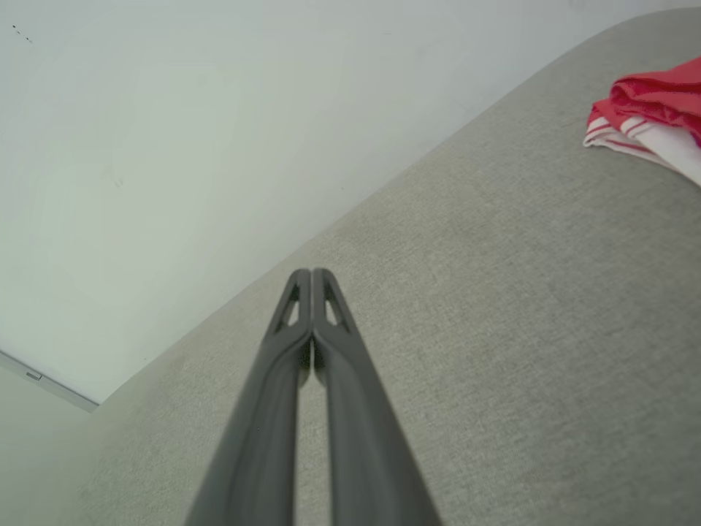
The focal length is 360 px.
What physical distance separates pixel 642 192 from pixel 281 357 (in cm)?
24.5

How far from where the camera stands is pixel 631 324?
0.592 feet

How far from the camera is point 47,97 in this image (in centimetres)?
53.6

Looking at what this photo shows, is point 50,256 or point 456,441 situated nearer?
point 456,441

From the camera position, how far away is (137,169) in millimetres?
618

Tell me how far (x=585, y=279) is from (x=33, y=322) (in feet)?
3.643

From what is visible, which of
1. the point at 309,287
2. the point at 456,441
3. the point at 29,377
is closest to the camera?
the point at 309,287

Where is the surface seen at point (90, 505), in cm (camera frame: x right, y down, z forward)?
(-29.3, 27.6, 36.4)

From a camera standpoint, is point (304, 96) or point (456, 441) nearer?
point (456, 441)

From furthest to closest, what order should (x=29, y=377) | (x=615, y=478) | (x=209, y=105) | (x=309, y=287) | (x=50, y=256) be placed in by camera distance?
1. (x=29, y=377)
2. (x=50, y=256)
3. (x=209, y=105)
4. (x=615, y=478)
5. (x=309, y=287)

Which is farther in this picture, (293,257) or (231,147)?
(231,147)

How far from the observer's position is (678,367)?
160 mm

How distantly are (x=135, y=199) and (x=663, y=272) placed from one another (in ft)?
2.447

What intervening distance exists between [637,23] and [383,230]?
33.7cm

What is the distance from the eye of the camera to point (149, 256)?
2.369 ft

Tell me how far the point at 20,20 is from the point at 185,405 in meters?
0.635

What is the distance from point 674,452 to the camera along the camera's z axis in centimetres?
14.4

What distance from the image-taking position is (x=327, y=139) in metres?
0.619

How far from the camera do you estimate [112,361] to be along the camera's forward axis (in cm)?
89.5

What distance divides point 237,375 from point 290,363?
1.024 feet

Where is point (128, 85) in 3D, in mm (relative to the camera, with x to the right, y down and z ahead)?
(-365, -294, 542)

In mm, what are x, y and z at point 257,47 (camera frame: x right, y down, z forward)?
(-144, -336, 534)

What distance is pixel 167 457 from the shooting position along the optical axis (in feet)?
1.089
